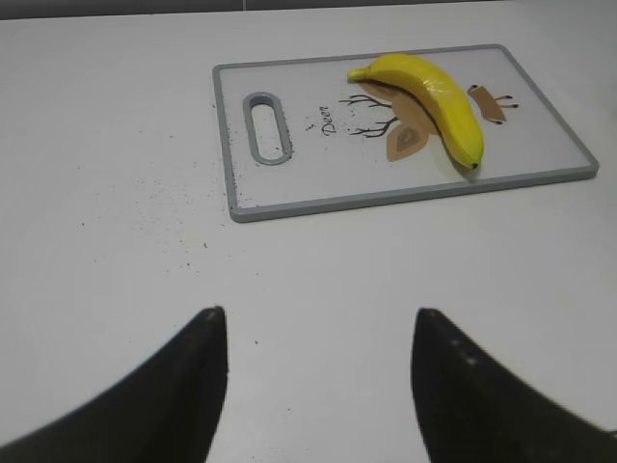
Is the gripper pointing at the banana @ (434, 97) tightly enough, meaning within 0.05 metres? (Y/N) N
gripper has to go left to reach the board @ (540, 160)? (Y/N) N
